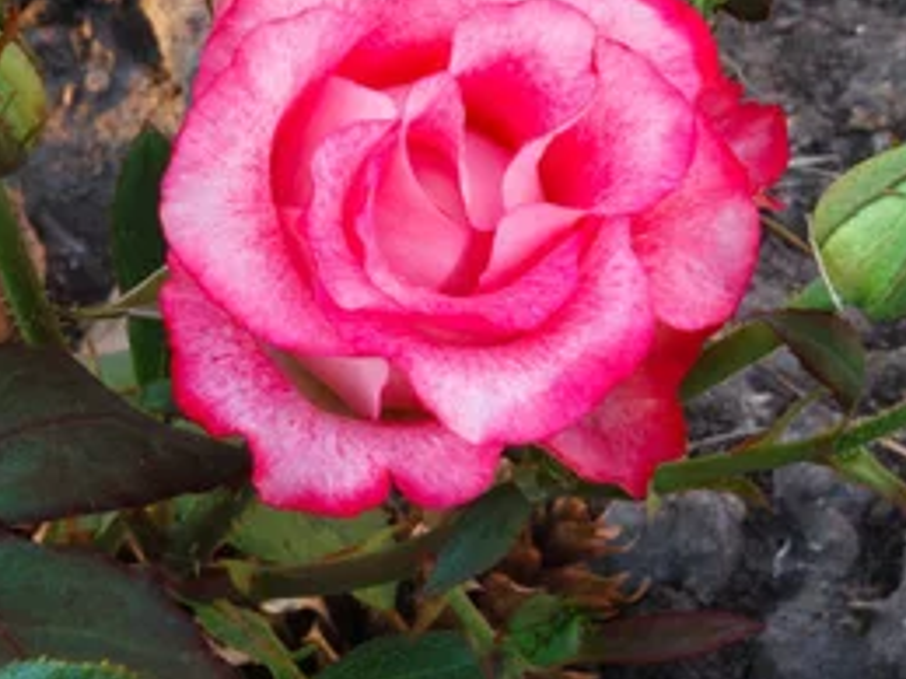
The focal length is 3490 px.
Question: Estimate how far from the lens the green leaf @ (71, 628) is.
A: 85.7 centimetres
B: 47.6 centimetres
Answer: B

Question: Say how far the green leaf @ (71, 628) is from the spot at pixel (484, 365).
A: 5.1 centimetres
B: 2.8 centimetres
C: 9.1 centimetres
Answer: C

Question: From the camera, how far is the rose bloom @ (456, 201)?
A: 42.7 centimetres
B: 26.9 centimetres
Answer: A

Question: Where along the depth axis is the rose petal @ (243, 180), counting from the camera?
A: 42.2 centimetres
B: 23.6 centimetres
Answer: A

Question: From the camera, how far is the spot at pixel (550, 106)?
A: 42.3 centimetres
B: 84.6 centimetres
Answer: A

Question: Let me know the depth of the spot at pixel (897, 204).
A: 15.5 centimetres
B: 26.4 centimetres
C: 45.0 centimetres
D: 9.1 centimetres
Answer: C

Question: Tell me the distance from the viewpoint to the spot at pixel (274, 131).
A: 42.2 centimetres
B: 186.2 centimetres
C: 88.6 centimetres
D: 20.1 centimetres
Answer: A

Question: Tell me how far into the scene the spot at pixel (484, 365) sits, measured from the camera.
A: 41.6 centimetres
B: 69.1 centimetres
Answer: A

